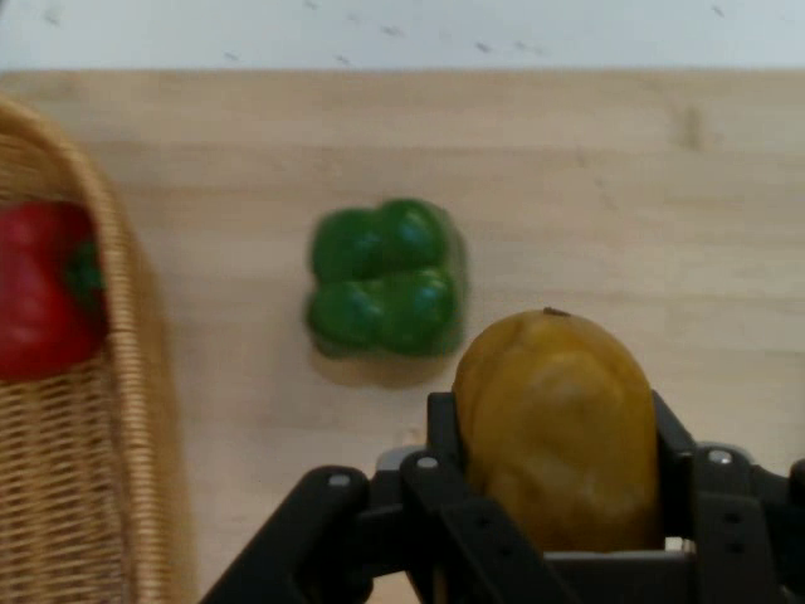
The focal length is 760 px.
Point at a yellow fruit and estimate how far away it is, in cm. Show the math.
Location: (559, 427)
Edges: (462, 439), (654, 423)
Size in the image = sqrt((654 - 462)^2 + (439 - 423)^2) = 193 px
Physical size: about 3.8 cm
Distance from the camera = focal length * physical size / size in the image = 760 * 3.8 / 193 = 15.0 cm
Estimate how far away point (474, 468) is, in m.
0.152
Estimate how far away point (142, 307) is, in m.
0.323
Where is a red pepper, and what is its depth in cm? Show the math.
Location: (44, 308)
Edges: (54, 203), (54, 374)
Size in the image = 374 - 203 = 171 px
Physical size: about 7.3 cm
Distance from the camera = focal length * physical size / size in the image = 760 * 7.3 / 171 = 32.4 cm
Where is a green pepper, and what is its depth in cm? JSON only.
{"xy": [384, 277], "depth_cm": 29.3}
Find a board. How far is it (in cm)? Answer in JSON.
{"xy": [629, 189], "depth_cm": 36.4}
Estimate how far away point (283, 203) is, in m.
0.393
